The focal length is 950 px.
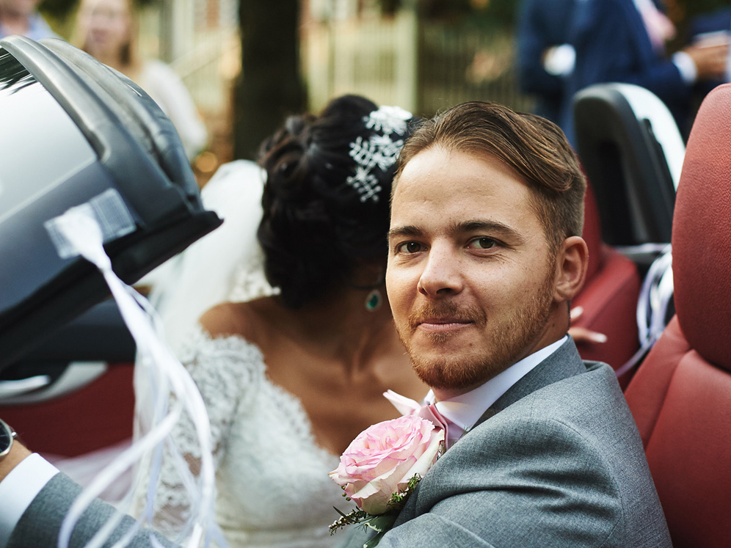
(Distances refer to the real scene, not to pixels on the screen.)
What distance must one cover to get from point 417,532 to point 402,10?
326 inches

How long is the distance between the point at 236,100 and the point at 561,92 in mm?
3548

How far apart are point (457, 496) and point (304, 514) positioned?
0.98 m

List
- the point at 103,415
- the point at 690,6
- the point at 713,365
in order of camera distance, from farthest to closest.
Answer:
the point at 690,6, the point at 103,415, the point at 713,365

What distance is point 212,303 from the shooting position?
228cm

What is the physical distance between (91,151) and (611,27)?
3.28 m

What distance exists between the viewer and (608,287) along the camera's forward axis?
2190 millimetres

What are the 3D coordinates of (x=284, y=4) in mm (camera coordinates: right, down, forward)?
(-622, -2082, 7496)

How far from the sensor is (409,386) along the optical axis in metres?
2.08

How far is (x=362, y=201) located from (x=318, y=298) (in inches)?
10.1

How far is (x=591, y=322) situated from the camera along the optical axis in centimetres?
212

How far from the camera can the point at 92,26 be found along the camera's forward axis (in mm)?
4544

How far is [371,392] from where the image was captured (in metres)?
2.08

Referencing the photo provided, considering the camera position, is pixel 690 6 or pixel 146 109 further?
pixel 690 6

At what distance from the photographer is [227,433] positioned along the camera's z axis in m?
2.08

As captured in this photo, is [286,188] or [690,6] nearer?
[286,188]

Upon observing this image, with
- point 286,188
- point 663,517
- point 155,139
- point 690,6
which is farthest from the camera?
point 690,6

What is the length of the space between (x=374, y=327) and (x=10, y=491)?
1.13 meters

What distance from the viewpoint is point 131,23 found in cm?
474

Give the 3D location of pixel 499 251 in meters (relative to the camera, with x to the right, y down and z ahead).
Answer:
(0.18, -0.03, 1.26)

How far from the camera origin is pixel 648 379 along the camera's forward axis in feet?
5.57

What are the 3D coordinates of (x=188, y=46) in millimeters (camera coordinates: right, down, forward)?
(-2977, -3827, 16419)

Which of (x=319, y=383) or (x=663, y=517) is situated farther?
(x=319, y=383)
